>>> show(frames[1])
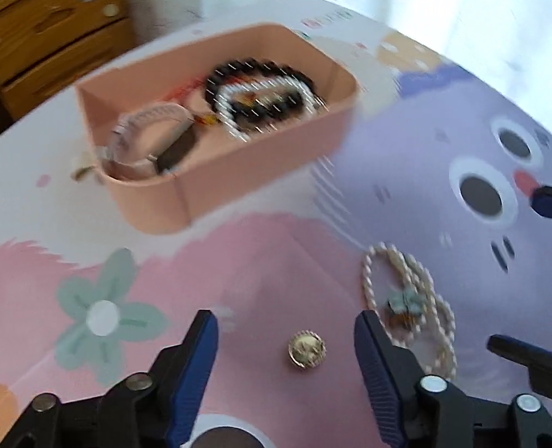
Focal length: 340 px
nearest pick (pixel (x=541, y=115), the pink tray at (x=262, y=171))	the pink tray at (x=262, y=171)
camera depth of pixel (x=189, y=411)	7.8cm
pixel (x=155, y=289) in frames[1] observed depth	17.8cm
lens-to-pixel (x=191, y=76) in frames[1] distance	25.6cm
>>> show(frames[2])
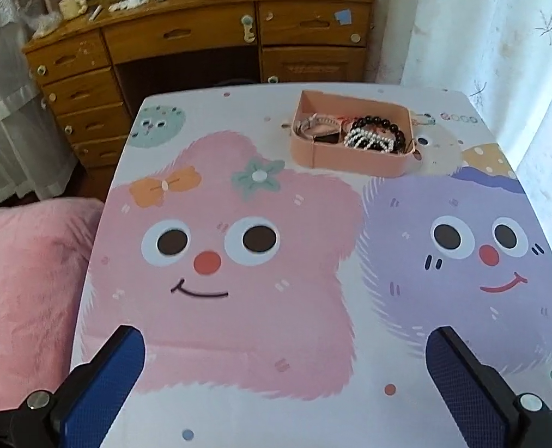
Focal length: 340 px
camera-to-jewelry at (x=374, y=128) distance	51.7cm
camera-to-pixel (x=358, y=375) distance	31.5cm
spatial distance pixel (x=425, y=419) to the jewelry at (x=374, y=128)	43.1cm
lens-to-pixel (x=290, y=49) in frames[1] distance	25.5cm
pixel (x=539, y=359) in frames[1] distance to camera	8.3cm
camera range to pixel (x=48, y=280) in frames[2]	55.2cm
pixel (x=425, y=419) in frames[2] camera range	28.1cm
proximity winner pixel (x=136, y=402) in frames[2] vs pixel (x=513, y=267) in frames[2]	pixel (x=136, y=402) in frames[2]
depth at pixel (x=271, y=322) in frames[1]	17.1cm
